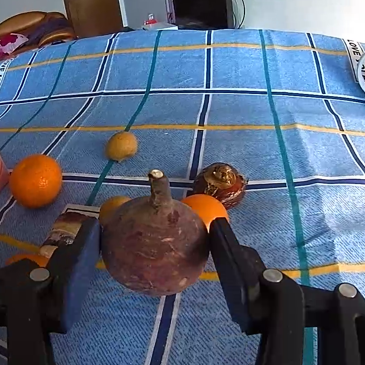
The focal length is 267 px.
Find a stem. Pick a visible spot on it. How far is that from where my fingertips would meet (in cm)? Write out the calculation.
Where the fingertips would meet: at (155, 228), depth ≈ 12.9 cm
Stem: at (158, 192), depth ≈ 10.6 cm
Forward = object depth - fingertip depth = 10.6 - 12.9 = -2.3 cm
Right of the fingertips ≈ 0.1 cm
Down from the fingertips ≈ -2.1 cm
Total distance = √(forward² + right² + down²) = √((-2.3)² + 0.1² + (-2.1)²) = 3.1 cm
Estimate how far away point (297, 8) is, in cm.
102.5
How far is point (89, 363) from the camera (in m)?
0.106
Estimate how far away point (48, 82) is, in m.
0.393
